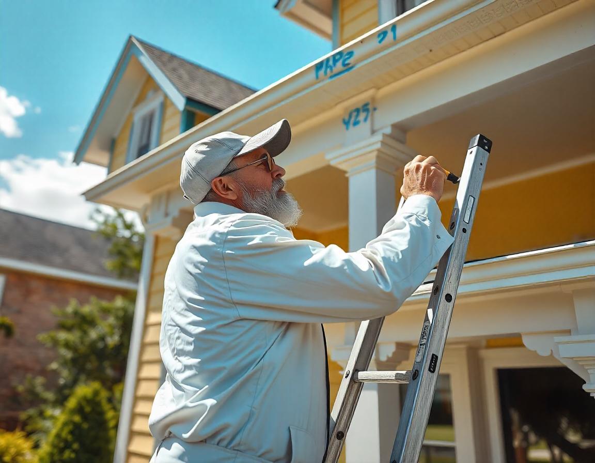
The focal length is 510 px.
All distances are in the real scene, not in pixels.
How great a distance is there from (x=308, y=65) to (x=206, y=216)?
2.06 m

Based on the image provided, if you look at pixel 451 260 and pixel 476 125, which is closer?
pixel 451 260

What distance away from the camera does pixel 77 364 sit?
13.8 metres

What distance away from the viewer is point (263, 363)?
1.38 meters

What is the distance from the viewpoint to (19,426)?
46.6 feet

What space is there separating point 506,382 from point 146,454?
11.8ft

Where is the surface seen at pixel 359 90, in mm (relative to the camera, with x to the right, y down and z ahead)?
(424, -971, 3484)

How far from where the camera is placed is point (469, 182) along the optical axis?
5.91 ft

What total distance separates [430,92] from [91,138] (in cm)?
571

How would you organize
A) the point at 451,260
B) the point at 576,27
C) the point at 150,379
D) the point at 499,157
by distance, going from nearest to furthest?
1. the point at 451,260
2. the point at 576,27
3. the point at 499,157
4. the point at 150,379

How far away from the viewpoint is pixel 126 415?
5.49 m

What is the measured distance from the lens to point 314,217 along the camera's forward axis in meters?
6.03

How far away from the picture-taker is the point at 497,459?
4.57 metres

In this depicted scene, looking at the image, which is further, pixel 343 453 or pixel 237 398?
pixel 343 453

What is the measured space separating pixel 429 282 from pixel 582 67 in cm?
176

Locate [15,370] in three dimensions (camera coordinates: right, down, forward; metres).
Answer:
(-8.41, 4.14, 15.14)

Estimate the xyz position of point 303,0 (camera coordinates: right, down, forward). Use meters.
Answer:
(0.06, -2.32, 5.09)

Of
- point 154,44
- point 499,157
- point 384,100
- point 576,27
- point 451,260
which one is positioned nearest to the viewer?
point 451,260

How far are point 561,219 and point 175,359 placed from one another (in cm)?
404

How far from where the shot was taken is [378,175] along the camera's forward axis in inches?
131

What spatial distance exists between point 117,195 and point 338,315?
499 cm

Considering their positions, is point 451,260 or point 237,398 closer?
point 237,398

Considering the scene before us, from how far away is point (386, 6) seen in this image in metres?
4.00
